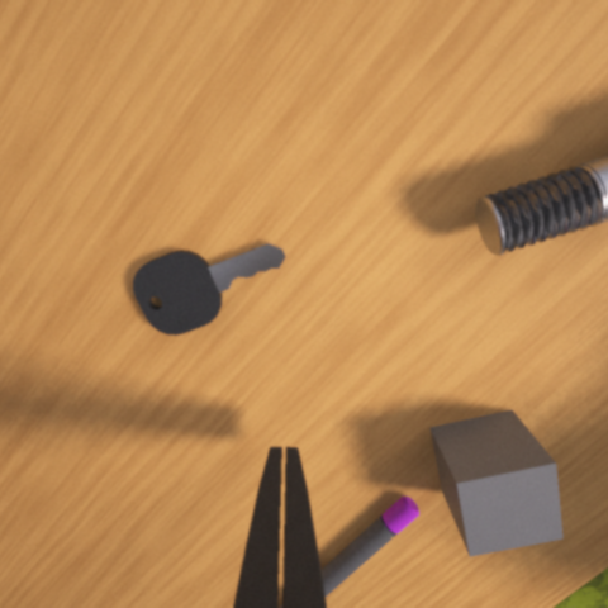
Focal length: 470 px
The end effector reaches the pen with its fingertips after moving 2.9 cm to the right, 4.0 cm down and 0.8 cm forward.
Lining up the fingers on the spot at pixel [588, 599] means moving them 11.4 cm to the right and 7.5 cm down.
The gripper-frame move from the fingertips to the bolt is 7.4 cm to the right, 7.8 cm up and 0.2 cm back.
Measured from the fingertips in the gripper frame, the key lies 2.5 cm to the left, 4.9 cm up and 1.4 cm forward.
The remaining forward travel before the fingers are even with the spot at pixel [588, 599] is 1.3 cm.
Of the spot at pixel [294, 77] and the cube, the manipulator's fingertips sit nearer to the cube.
